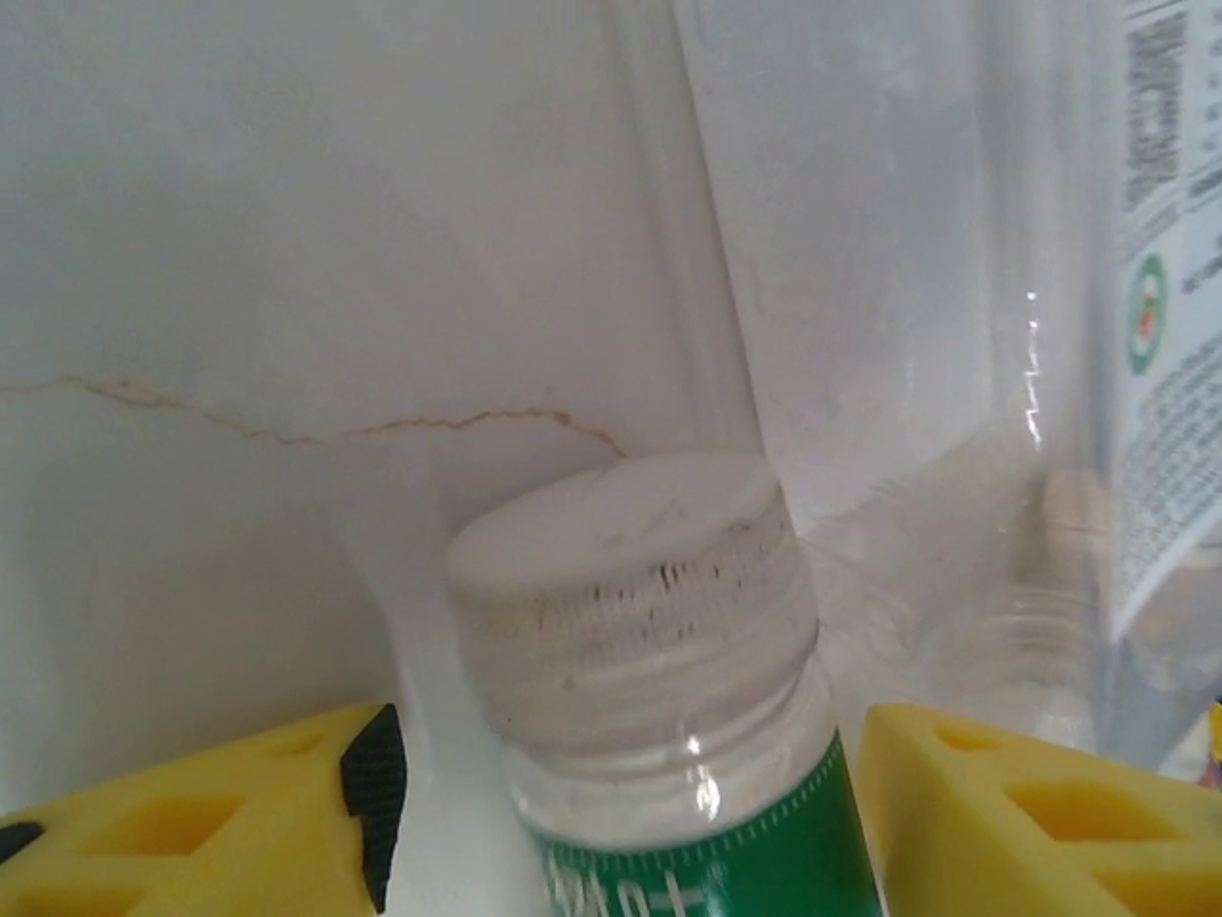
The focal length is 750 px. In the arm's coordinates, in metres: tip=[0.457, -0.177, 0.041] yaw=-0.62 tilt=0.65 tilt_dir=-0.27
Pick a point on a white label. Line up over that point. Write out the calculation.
White label: pixel (1169, 373)
Where the gripper would land: (624, 736)
Gap right in the image ~ 0.051 m
Gap up in the image ~ 0.044 m
Image right, in the arm's axes = (cos(yaw), sin(yaw)) = (cos(-0.62), sin(-0.62)) = (0.814, -0.581)
Image up, in the arm's axes = (-sin(yaw), cos(yaw)) = (0.581, 0.814)
Move = gap right * image right + gap up * image up = 0.051 * (0.814, -0.581) + 0.044 * (0.581, 0.814) = (0.067, 0.006) m
Goal = tip + move = (0.457, -0.177) + (0.067, 0.006) = (0.524, -0.171) m
Length of the move = sqrt(0.067**2 + 0.006**2) = 0.067 m
Already lined up (within 0.02 m)? 0.067 >= 0.02, so no
